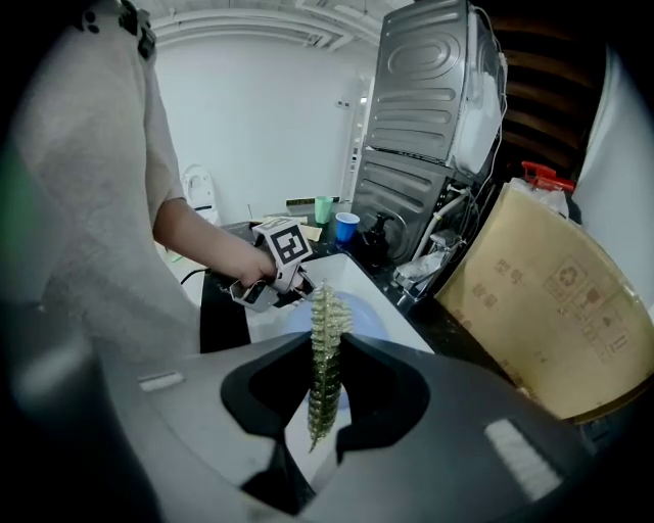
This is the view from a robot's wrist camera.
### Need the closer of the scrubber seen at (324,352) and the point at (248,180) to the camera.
The scrubber seen at (324,352).

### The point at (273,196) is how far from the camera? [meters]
Roughly 2.045 m.

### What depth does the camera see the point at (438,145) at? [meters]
Roughly 0.411 m.

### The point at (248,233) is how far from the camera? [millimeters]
Roughly 470 mm.

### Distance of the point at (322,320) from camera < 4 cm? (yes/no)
No.

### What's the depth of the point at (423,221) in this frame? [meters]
Roughly 0.561 m.

